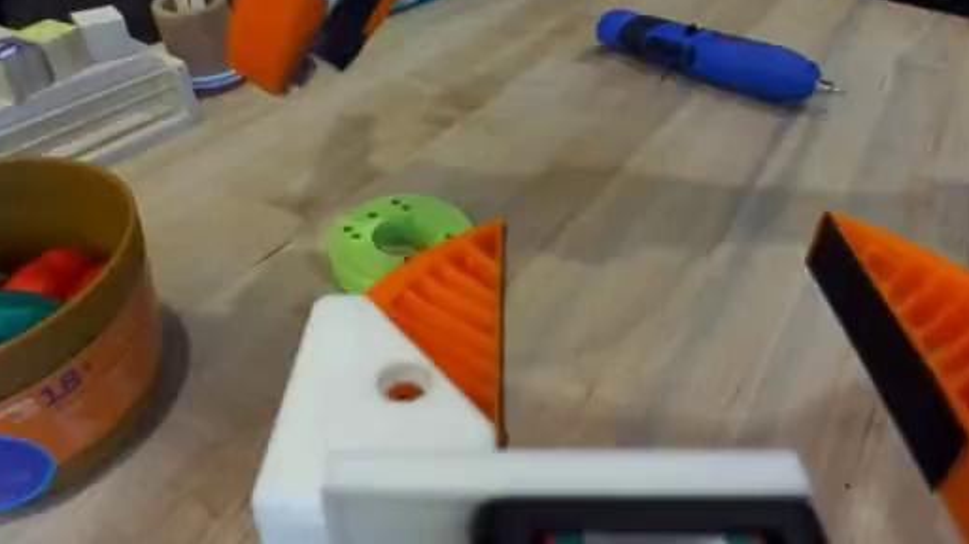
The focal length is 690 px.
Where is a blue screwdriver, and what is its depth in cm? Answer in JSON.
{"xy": [705, 57], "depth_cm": 60.3}
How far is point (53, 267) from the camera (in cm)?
31.9
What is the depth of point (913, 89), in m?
0.63
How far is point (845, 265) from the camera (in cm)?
15.3
